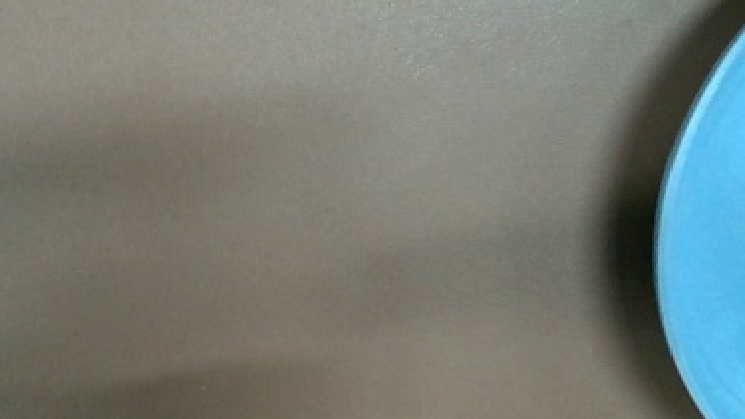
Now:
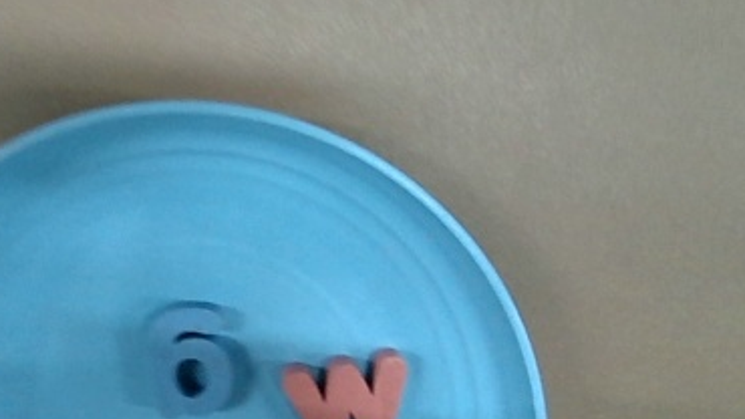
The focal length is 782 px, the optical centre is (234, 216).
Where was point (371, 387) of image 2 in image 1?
out of view
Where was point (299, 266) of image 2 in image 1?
out of view
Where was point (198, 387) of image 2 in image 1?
out of view
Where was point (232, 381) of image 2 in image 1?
out of view
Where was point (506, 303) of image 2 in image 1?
out of view
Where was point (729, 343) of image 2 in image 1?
out of view
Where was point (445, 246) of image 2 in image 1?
out of view
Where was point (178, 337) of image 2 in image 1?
out of view
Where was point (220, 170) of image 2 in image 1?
out of view
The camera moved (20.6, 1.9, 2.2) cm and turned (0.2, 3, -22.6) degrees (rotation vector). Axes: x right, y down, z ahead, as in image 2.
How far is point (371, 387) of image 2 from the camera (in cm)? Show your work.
In image 1: out of view, so can't triangulate
Depth ≈ 22.5 cm
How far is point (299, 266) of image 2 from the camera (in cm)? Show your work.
In image 1: out of view, so can't triangulate
Depth ≈ 22.4 cm
